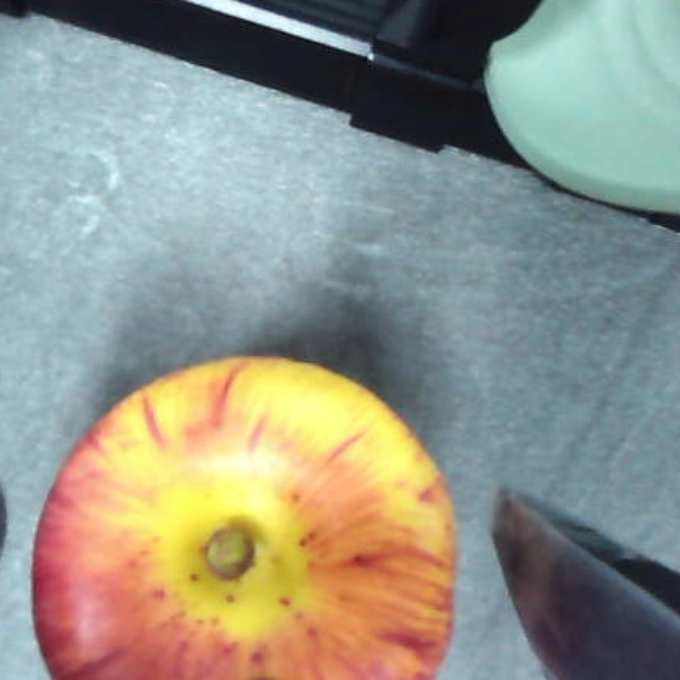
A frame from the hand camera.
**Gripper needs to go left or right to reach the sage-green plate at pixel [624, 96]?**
right

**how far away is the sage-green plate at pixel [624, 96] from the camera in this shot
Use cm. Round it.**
12

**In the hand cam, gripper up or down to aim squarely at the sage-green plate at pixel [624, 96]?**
up

